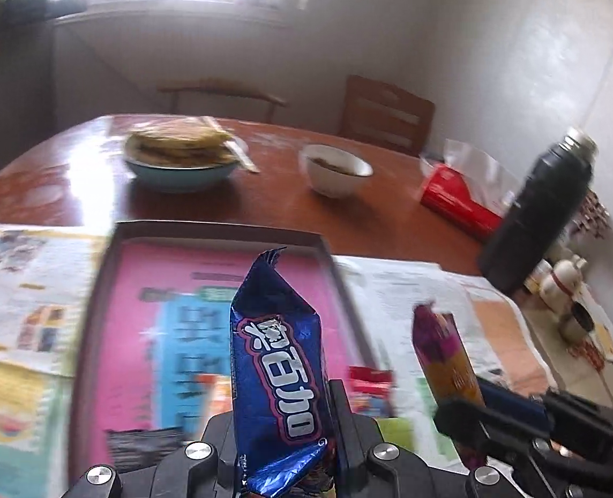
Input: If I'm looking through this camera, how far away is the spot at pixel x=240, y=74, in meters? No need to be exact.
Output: 1.16 m
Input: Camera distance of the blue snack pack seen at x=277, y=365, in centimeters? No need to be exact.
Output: 8 cm
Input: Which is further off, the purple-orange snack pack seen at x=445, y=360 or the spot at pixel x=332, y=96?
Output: the spot at pixel x=332, y=96
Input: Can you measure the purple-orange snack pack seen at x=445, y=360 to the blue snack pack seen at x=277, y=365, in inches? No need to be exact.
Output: 3 in
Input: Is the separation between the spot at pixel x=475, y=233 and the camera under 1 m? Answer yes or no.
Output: yes
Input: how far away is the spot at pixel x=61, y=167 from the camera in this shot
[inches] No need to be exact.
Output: 16 in
